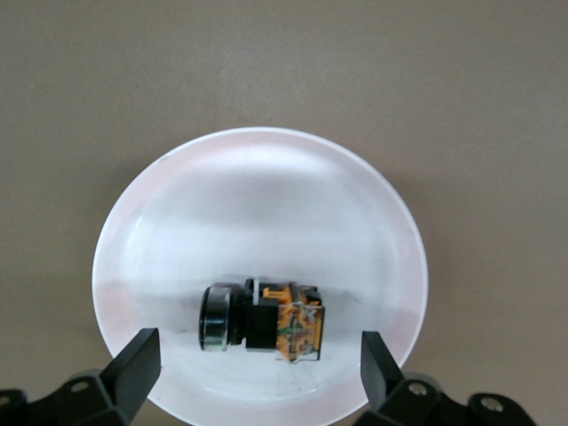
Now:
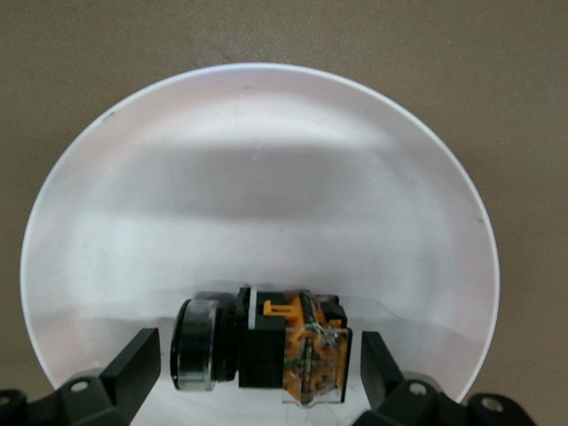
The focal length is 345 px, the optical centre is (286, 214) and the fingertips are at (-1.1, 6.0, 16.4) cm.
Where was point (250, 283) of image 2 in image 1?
[253, 276]
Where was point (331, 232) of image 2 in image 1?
[312, 240]
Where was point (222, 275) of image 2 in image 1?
[233, 269]
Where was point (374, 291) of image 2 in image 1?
[342, 283]
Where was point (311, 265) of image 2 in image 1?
[298, 263]
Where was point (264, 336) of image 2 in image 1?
[264, 311]
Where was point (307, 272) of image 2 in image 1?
[294, 268]
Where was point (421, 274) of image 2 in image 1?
[376, 270]
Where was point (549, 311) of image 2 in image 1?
[470, 299]
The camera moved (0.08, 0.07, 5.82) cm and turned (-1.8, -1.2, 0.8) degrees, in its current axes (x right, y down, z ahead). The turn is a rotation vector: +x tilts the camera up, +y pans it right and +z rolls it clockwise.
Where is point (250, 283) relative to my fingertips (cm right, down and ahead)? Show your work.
Match in image 1: (253, 276)
Lens distortion: small
Corrected for the turn = (253, 276) rotated by (1.8, 1.2, -0.8) degrees = (261, 265)
Disparity in y = 265 − 283 = -18 px
Pixels from centre = 265 − 214 = 51 px
Depth = (focal length × move down − pixels from centre × move ahead) ÷ disparity = (345 × 0.07 − 51 × 5.82) ÷ (-18) = (24.15 − 296.82) ÷ (-18) = -272.67 ÷ (-18) = 15.1 cm
Right of the camera = (x − centre x) × depth ÷ focal length = (250 − 286) × 15.1 ÷ 345 = -1.6 cm
Down from the camera = (y − centre y) × depth ÷ focal length = (283 − 214) × 15.1 ÷ 345 = 3.0 cm
From the fingertips = (right, down, depth) − fingertips = (-1.6, 3.0, 15.1) − (-1.1, 6.0, 16.4) = (-0.5, -3.0, -1.3) cm
Between the fingers? no
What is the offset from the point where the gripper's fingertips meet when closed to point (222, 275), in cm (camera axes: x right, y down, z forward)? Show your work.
Match in image 1: (233, 269)
Lens distortion: small
Corrected for the turn = (233, 269) rotated by (1.8, 1.2, -0.8) degrees = (241, 258)
Disparity in x = 241 − 222 = 19 px
Pixels from centre = 241 − 286 = -45 px
Depth = (focal length × move right − pixels from centre × move ahead) ÷ disparity = (345 × 0.08 − (-45) × 5.82) ÷ 19 = (27.6 − (-261.9)) ÷ 19 = 289.5 ÷ 19 = 15.2 cm
Right of the camera = (x − centre x) × depth ÷ focal length = (222 − 286) × 15.2 ÷ 345 = -2.8 cm
Down from the camera = (y − centre y) × depth ÷ focal length = (275 − 214) × 15.2 ÷ 345 = 2.7 cm
From the fingertips = (right, down, depth) − fingertips = (-2.8, 2.7, 15.2) − (-1.1, 6.0, 16.4) = (-1.7, -3.3, -1.2) cm
Between the fingers? no
